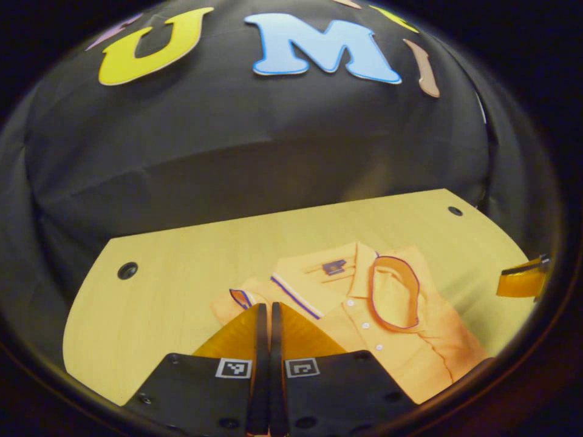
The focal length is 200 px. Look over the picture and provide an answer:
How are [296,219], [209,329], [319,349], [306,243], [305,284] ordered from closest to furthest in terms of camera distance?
[319,349] → [209,329] → [305,284] → [306,243] → [296,219]

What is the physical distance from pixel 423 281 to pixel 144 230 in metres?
0.655

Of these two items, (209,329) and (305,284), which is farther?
(305,284)

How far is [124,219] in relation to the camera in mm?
397

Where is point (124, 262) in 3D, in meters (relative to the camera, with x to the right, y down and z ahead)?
(-0.372, 0.113, 0.308)

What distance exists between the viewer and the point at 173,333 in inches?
7.65

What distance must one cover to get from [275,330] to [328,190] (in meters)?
0.438

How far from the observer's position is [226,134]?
38.1 cm

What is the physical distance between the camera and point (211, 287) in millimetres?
284

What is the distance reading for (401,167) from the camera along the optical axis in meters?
0.494

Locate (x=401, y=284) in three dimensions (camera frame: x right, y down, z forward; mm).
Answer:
(176, 114, 254)

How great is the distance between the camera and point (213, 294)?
10.70 inches

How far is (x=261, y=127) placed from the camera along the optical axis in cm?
38.6

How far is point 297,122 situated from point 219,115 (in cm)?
17.7

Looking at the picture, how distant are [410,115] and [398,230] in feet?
1.268

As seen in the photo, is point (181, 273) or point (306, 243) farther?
point (306, 243)

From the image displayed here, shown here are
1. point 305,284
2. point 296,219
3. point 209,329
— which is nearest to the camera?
point 209,329

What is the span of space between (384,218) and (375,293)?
25.8 cm

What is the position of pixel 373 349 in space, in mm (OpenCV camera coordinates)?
(106, 176, 167)

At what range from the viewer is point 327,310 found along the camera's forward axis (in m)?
0.243

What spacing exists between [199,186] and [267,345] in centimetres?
43.1

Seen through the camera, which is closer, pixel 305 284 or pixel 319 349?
pixel 319 349

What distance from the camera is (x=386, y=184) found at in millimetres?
516
